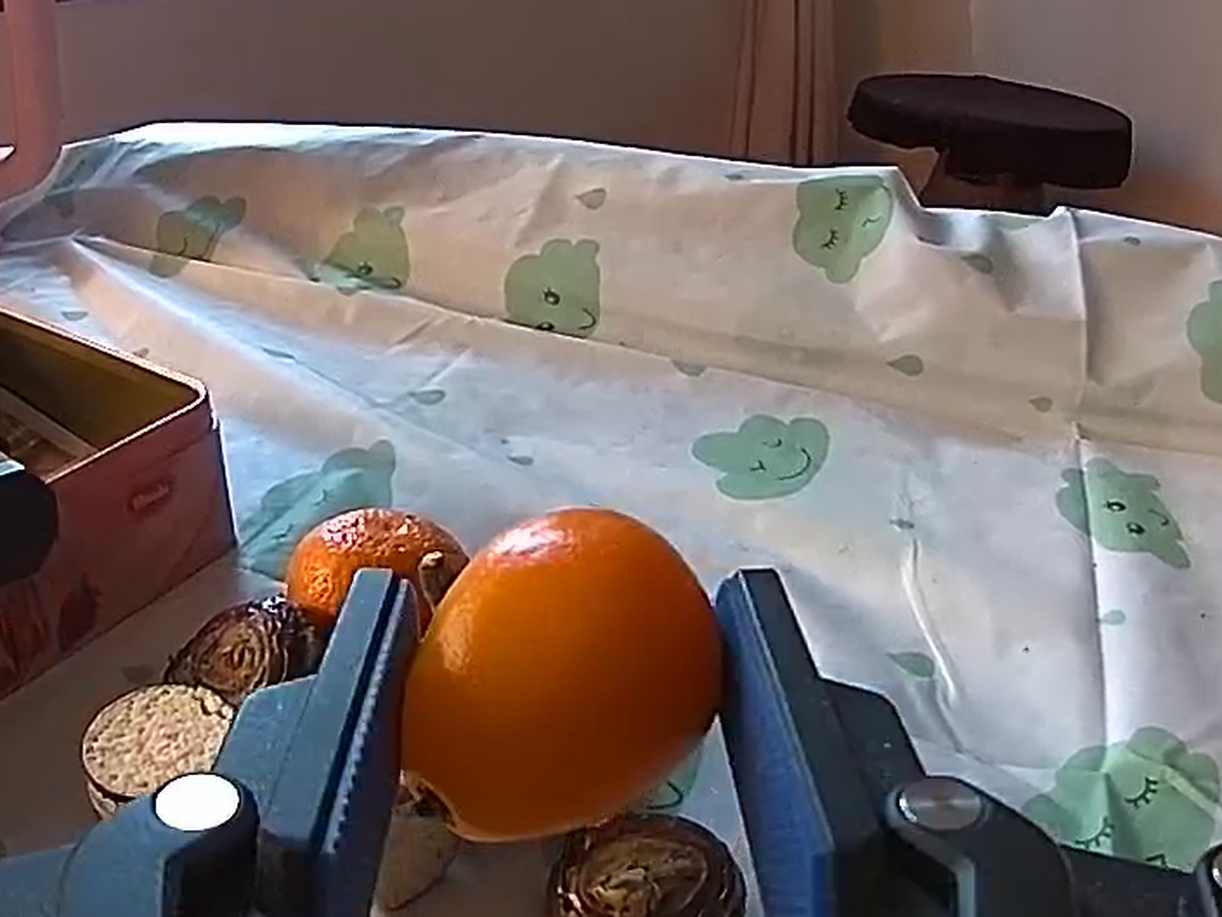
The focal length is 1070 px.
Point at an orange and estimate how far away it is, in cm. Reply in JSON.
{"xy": [567, 664], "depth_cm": 10.3}
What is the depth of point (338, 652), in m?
0.101
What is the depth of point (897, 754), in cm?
8.6
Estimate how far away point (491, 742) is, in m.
0.101
